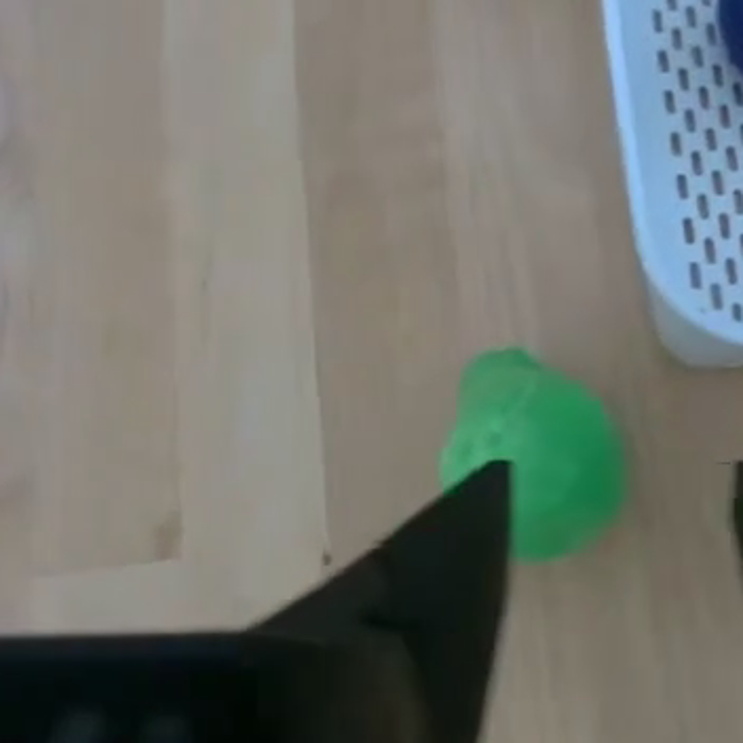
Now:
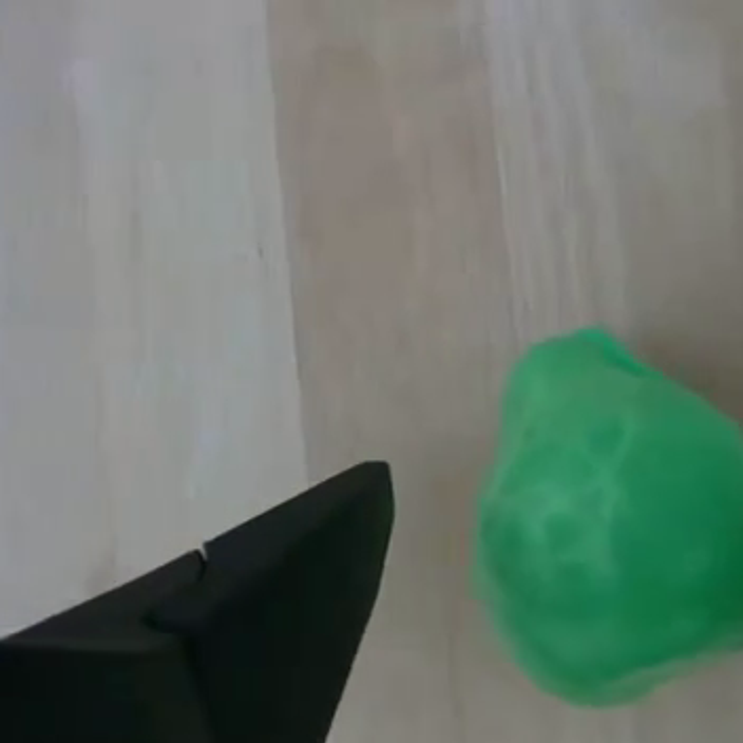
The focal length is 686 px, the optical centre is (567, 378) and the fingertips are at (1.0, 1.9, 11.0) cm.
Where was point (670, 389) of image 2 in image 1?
[557, 379]
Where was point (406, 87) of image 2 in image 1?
[394, 199]
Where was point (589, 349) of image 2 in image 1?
[508, 358]
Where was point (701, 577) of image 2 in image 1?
[576, 479]
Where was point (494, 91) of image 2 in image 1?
[449, 203]
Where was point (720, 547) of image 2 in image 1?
[582, 463]
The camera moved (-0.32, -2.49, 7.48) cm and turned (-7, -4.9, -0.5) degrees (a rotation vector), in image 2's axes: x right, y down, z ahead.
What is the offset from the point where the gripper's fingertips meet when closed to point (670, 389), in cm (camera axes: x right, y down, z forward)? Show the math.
Same point in image 1: (557, 379)
Lens distortion: small
Corrected for the turn = (557, 379) rotated by (7, 4.9, 0.5) degrees = (616, 295)
Shift in y = 295 − 389 = -94 px
Pixels from centre = 295 − 378 = -83 px
Depth = (focal length × move down − pixels from centre × move ahead) ÷ shift = (686 × (-2.49) − (-83) × 7.48) ÷ (-94) = (-1708.14 − (-620.84)) ÷ (-94) = -1087.3 ÷ (-94) = 11.6 cm
Right of the camera = (x − centre x) × depth ÷ focal length = (670 − 567) × 11.6 ÷ 686 = 1.7 cm
Down from the camera = (y − centre y) × depth ÷ focal length = (389 − 378) × 11.6 ÷ 686 = 0.2 cm
Offset = (right, down, depth) − fingertips = (1.7, 0.2, 11.6) − (1.0, 1.9, 11.0) = (0.7, -1.7, 0.6) cm
Between the fingers? maybe
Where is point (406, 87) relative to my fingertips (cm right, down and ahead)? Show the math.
Same point in image 1: (394, 199)
Lens distortion: small
Corrected for the turn = (394, 199) rotated by (7, 4.9, 0.5) degrees = (452, 109)
Shift in x = 452 − 406 = 46 px
Pixels from centre = 452 − 567 = -115 px
Depth = (focal length × move right − pixels from centre × move ahead) ÷ shift = (686 × (-0.32) − (-115) × 7.48) ÷ 46 = (-219.52 − (-860.2)) ÷ 46 = 640.68 ÷ 46 = 13.9 cm
Right of the camera = (x − centre x) × depth ÷ focal length = (406 − 567) × 13.9 ÷ 686 = -3.3 cm
Down from the camera = (y − centre y) × depth ÷ focal length = (87 − 378) × 13.9 ÷ 686 = -5.9 cm
Offset = (right, down, depth) − fingertips = (-3.3, -5.9, 13.9) − (1.0, 1.9, 11.0) = (-4.3, -7.8, 2.9) cm
Between the fingers? no
